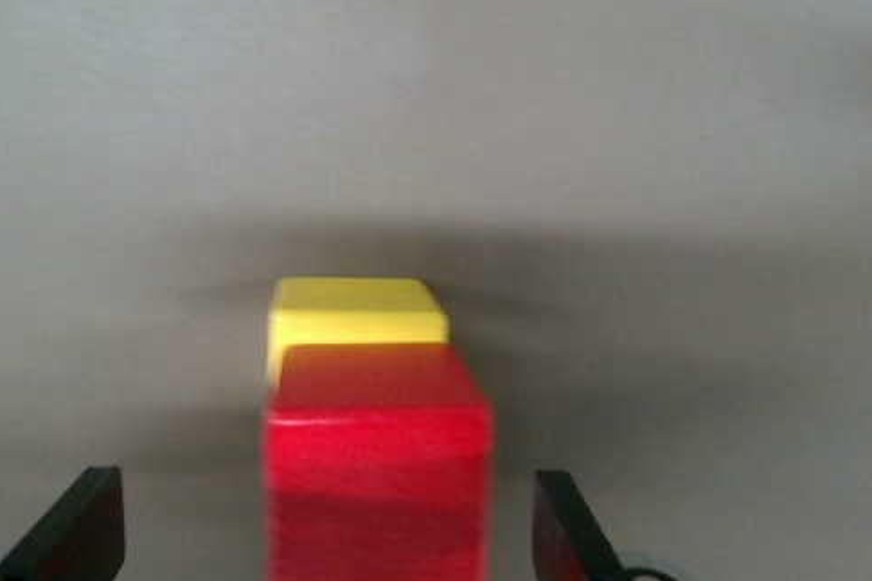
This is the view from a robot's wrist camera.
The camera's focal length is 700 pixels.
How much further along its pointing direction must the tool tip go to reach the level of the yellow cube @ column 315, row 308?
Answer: Roughly 4.1 cm.
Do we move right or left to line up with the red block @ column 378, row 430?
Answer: Right, I think.
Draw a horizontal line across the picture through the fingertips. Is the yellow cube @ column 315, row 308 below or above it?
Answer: The yellow cube @ column 315, row 308 appears above the fingertips in the picture.
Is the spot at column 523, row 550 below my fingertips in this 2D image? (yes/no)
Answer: Yes.
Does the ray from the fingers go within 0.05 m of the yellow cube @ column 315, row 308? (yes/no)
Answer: yes
